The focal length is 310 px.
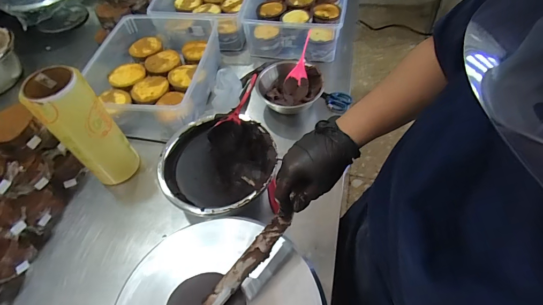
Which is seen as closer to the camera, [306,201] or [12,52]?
[306,201]

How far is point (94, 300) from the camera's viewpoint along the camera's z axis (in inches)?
22.23

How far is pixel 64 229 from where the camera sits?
657 millimetres

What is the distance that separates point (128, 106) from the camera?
0.67 metres

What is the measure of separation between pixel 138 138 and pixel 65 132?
221 millimetres

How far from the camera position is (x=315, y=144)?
1.336ft

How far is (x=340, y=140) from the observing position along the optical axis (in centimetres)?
38.9

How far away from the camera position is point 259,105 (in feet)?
2.62

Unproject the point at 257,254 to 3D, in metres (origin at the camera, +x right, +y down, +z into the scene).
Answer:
(-0.018, 0.131, 0.402)

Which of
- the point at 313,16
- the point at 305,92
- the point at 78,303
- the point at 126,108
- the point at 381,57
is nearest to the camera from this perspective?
the point at 78,303

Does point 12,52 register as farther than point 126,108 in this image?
Yes

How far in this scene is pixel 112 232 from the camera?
0.64m

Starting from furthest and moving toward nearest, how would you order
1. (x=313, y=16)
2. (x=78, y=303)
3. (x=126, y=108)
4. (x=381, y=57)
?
(x=381, y=57) → (x=313, y=16) → (x=126, y=108) → (x=78, y=303)

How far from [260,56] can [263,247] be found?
66.4 centimetres

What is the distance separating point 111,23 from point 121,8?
5.3 centimetres

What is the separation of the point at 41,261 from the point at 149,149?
309mm

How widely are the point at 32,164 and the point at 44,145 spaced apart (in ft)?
0.21

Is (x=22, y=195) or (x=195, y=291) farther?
(x=22, y=195)

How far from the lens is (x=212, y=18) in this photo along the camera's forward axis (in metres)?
0.87

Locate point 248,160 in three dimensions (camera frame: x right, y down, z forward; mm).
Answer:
(-50, 18, 684)

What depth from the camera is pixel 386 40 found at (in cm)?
196.9

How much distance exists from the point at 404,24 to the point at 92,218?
2017 millimetres

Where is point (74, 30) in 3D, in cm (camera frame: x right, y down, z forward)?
(-70.3, -43.7, 111.8)
